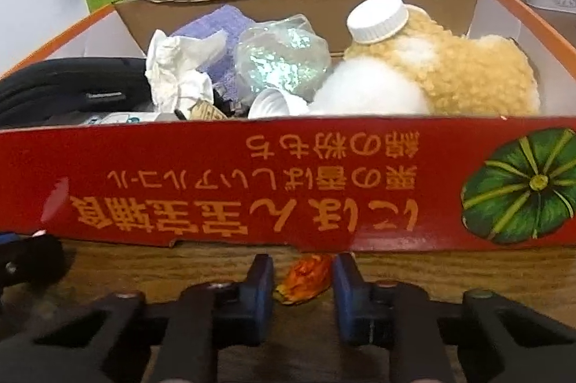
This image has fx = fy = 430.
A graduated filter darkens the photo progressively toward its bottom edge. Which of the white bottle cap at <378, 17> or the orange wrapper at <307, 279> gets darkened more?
The orange wrapper.
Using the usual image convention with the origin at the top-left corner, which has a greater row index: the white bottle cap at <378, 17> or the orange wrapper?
The orange wrapper.
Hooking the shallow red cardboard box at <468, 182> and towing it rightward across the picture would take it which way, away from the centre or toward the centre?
Away from the centre.
